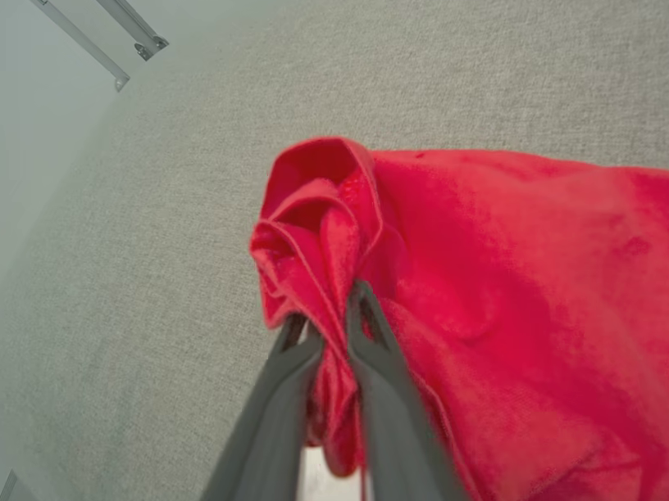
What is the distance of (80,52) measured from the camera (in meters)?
0.771

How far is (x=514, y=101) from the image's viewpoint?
0.190 metres

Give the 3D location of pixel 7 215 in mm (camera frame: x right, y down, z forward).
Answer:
(-549, -59, 646)

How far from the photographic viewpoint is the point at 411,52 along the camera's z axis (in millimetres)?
243

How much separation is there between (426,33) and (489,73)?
0.060 metres

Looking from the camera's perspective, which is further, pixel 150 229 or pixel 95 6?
pixel 95 6

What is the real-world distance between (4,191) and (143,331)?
2.000 feet

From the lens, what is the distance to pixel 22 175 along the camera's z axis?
2.199 feet

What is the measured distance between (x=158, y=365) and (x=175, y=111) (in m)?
0.237

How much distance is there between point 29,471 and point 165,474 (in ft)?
0.443

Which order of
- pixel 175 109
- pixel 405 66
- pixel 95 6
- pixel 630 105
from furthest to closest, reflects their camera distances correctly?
pixel 95 6
pixel 175 109
pixel 405 66
pixel 630 105

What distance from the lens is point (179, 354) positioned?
22.1 centimetres

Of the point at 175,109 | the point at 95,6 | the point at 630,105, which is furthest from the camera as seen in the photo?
the point at 95,6

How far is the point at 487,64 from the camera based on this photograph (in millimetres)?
210

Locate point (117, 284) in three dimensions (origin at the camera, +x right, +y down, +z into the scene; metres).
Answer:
(-0.154, 0.024, 0.280)

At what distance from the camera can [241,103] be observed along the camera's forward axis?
12.07 inches

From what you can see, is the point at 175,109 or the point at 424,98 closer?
the point at 424,98

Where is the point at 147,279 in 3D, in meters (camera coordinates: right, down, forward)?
(-0.126, 0.020, 0.265)

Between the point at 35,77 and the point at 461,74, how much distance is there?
80.5 cm

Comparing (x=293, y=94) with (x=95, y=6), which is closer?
(x=293, y=94)

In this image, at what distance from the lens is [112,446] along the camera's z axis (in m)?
0.220

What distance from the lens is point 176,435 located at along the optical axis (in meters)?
0.200

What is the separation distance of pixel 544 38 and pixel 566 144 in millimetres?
70
